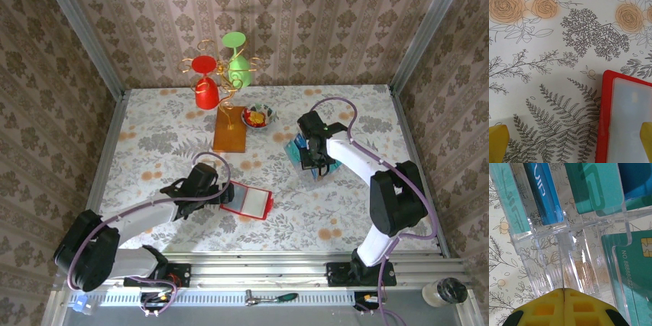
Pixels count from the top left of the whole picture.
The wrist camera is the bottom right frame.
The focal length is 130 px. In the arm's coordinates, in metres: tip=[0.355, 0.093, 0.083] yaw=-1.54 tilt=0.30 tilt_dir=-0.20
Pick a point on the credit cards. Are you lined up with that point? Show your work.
Credit cards: pixel (598, 190)
Spot straight below the gripper: (558, 265)
Error right in the picture ≈ 0.018 m
Error up in the picture ≈ 0.066 m
Picture right, in the arm's axes = (cos(yaw), sin(yaw)) = (cos(-1.54), sin(-1.54)) = (0.031, -1.000)
Picture up, in the arm's axes = (-sin(yaw), cos(yaw)) = (1.000, 0.031)
Move = error right * picture right + error up * picture up = 0.018 * (0.031, -1.000) + 0.066 * (1.000, 0.031) = (0.067, -0.016) m
Goal = tip + move = (0.355, 0.093) + (0.067, -0.016) = (0.422, 0.077) m
Distance to move = sqrt(0.067^2 + (-0.016)^2) = 0.069 m
Lined up (within 0.02 m)? 0.069 >= 0.02, so no
